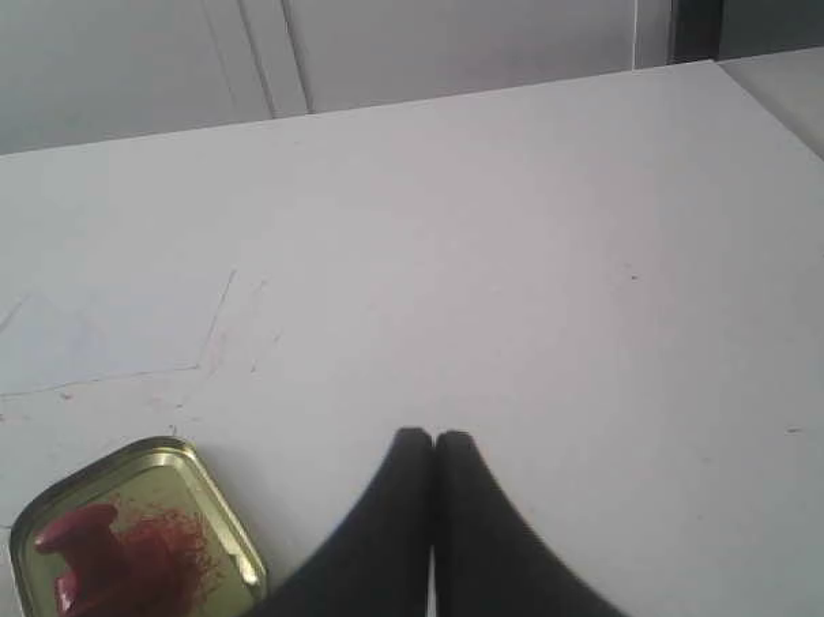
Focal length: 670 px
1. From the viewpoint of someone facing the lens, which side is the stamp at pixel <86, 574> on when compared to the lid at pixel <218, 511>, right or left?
right
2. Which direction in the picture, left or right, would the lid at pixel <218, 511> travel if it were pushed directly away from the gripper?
left
